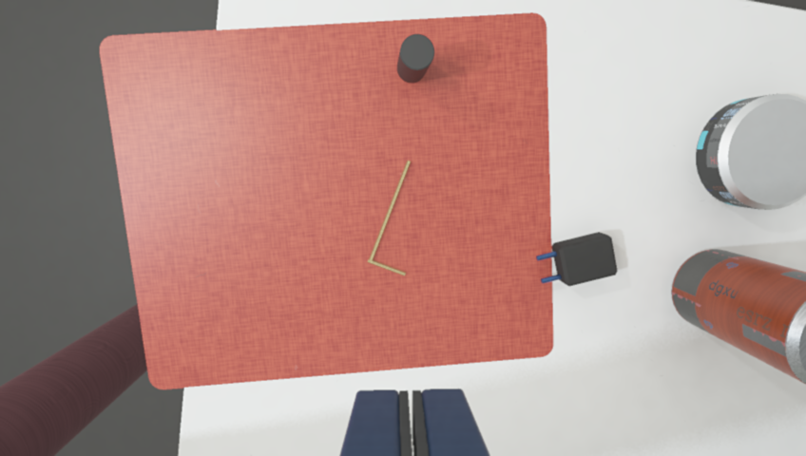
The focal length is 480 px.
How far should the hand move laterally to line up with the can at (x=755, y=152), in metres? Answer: right 0.261 metres
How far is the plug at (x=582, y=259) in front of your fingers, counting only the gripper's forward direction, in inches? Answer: 10.2 inches
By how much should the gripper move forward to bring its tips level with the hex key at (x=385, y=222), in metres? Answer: 0.274 metres
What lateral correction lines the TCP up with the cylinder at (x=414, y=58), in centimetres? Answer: right 1.1 centimetres
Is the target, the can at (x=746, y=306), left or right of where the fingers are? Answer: right
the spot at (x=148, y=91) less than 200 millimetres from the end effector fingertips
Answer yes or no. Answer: no
